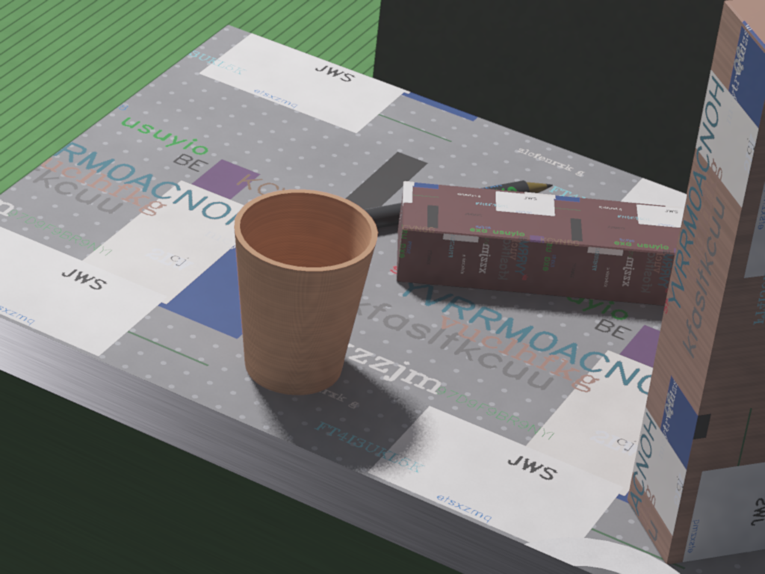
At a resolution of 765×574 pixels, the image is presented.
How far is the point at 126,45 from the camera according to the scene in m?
3.488

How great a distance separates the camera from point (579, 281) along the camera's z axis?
1459mm

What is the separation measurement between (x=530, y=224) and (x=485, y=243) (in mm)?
31

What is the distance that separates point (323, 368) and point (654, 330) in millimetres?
204

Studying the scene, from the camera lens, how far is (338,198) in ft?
4.481

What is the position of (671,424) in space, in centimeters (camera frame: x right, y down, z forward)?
(14.1, 6.7, 126.1)

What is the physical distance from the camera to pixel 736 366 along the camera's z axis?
121.9cm

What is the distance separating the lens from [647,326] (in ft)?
4.761

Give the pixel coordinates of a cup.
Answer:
(300, 301)

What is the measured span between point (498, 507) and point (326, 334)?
0.129 metres

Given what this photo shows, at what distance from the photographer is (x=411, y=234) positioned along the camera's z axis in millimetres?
1444

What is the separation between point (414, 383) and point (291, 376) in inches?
2.80

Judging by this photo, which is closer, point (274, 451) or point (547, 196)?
point (274, 451)

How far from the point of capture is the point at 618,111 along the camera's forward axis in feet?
6.111

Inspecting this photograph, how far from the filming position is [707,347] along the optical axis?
47.71 inches

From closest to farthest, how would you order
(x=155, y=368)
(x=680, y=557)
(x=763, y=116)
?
(x=763, y=116)
(x=680, y=557)
(x=155, y=368)

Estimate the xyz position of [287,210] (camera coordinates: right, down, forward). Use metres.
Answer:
(-0.050, -0.041, 1.371)

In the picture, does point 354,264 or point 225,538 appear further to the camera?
point 354,264
